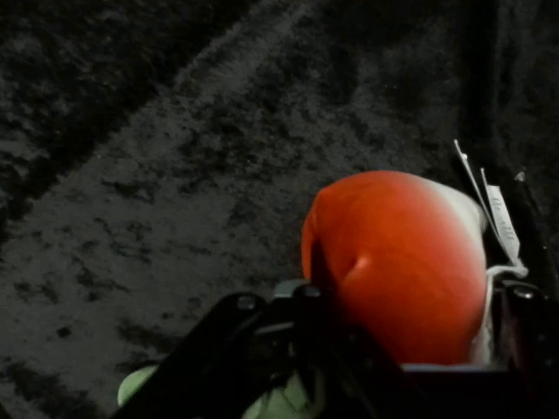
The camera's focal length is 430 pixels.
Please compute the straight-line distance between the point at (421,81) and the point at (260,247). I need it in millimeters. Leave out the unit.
101
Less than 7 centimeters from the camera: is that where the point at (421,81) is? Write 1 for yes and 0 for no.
0
